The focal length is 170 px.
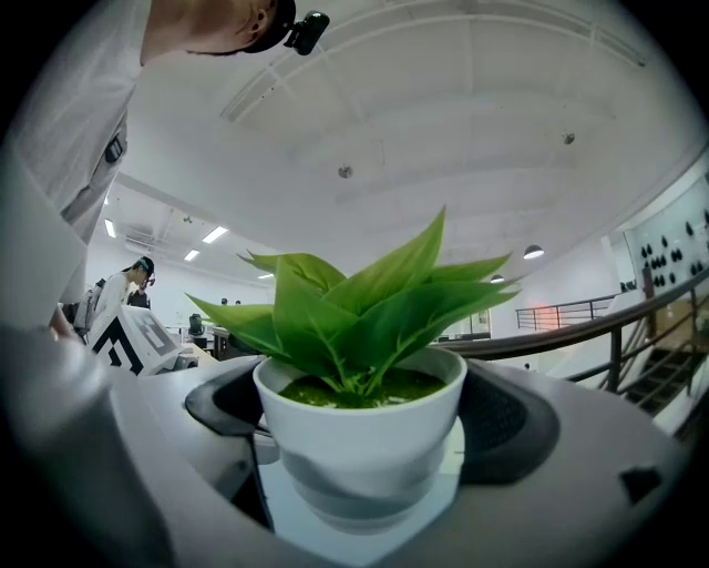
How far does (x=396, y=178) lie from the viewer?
2.965 metres

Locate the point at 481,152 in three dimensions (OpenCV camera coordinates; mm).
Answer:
(2186, -2278, 2139)

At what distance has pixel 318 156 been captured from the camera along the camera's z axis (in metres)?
2.366

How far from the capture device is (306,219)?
296.0cm

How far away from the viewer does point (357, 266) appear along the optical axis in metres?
5.038

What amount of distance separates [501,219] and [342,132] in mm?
4597

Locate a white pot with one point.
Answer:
[361, 438]

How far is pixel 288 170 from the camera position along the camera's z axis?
234.1 cm

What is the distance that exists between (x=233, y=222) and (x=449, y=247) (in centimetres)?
601.2

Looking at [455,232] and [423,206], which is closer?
[423,206]

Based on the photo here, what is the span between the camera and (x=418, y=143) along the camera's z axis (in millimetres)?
2203

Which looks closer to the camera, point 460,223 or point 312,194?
point 312,194

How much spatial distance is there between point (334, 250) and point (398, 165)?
7.461ft

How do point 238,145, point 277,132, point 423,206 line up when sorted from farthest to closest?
point 423,206, point 277,132, point 238,145

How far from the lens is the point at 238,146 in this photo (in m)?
1.495

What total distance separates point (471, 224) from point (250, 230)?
5.246 meters

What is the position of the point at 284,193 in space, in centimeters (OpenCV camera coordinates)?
(-120.5, -139.4, 238.9)

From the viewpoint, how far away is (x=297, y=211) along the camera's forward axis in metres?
2.725
